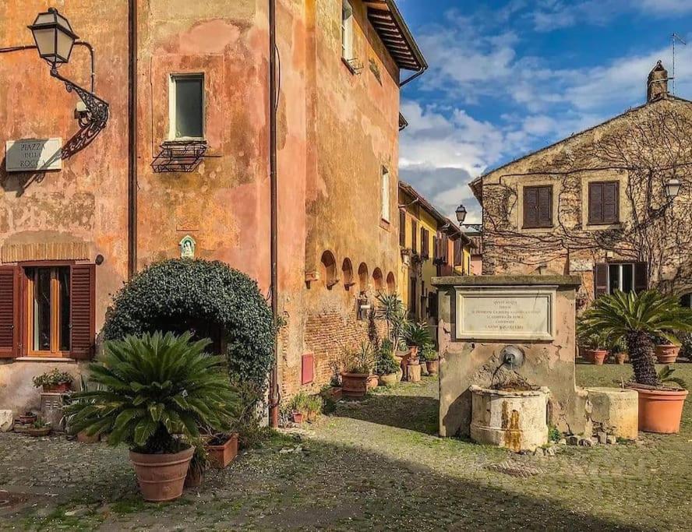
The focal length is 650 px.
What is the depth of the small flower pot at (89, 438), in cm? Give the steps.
Endpoints: (76, 435), (99, 441)
Physical size ~ 34.8 cm
Apparent size = sqrt((99 - 76)**2 + (441 - 435)**2) = 24 px
Distance = focal length * physical size / apparent size = 650 * 34.8 / 24 = 942.5 cm
